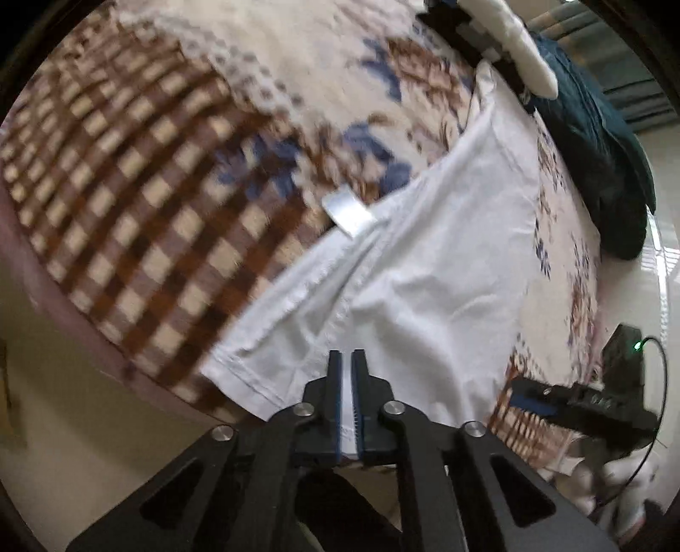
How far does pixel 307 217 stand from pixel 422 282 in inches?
3.65

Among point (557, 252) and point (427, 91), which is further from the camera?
point (557, 252)

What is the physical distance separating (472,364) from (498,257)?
113 millimetres

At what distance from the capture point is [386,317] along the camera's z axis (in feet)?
0.55

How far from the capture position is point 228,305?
134mm

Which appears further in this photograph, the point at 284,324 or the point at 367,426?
the point at 284,324

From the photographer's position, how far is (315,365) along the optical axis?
150mm

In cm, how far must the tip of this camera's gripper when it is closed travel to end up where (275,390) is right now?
4.9

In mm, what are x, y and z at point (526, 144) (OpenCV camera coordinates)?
(343, -258, 333)

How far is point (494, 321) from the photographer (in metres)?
0.22

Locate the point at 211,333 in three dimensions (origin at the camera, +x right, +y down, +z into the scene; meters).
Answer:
(-0.073, 0.027, 0.129)

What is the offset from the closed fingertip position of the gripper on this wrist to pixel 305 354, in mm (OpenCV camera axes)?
(-21, 8, 19)

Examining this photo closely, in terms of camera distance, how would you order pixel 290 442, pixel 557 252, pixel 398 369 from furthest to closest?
pixel 557 252
pixel 398 369
pixel 290 442

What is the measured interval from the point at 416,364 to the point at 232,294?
0.440 feet

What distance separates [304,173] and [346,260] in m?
0.06

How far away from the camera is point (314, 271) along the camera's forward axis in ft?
0.50

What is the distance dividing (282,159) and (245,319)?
10.2 centimetres

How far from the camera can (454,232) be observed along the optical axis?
0.20m

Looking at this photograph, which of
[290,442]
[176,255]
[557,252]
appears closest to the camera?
[290,442]

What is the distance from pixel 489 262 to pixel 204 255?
241 millimetres

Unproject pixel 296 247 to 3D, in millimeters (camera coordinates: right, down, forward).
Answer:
(-27, -22, 152)

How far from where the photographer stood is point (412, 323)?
17.4 cm

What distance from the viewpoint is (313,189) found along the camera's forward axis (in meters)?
0.16

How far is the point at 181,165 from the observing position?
0.12m

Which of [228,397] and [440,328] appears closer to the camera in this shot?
[228,397]

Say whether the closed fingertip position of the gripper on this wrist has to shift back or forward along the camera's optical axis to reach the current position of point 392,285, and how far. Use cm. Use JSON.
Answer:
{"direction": "forward", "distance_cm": 4.0}

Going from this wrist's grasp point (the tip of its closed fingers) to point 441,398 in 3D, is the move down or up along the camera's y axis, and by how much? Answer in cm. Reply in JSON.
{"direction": "down", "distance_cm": 6.0}
